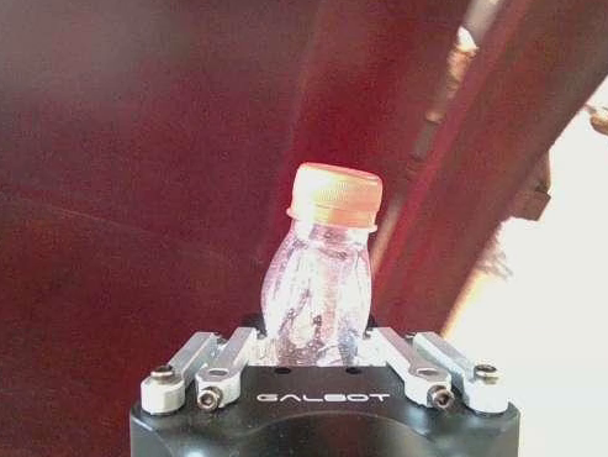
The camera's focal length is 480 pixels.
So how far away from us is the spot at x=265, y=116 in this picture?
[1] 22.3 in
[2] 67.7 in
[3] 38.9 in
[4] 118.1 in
[1] 22.3 in
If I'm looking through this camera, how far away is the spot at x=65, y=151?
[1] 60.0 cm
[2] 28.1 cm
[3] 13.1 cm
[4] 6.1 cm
[1] 60.0 cm
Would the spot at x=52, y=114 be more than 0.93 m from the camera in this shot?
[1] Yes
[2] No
[2] No
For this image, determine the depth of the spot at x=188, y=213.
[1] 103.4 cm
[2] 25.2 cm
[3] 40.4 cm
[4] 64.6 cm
[4] 64.6 cm
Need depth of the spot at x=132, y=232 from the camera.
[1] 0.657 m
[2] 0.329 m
[1] 0.657 m
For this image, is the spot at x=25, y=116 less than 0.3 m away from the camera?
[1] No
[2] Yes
[1] No
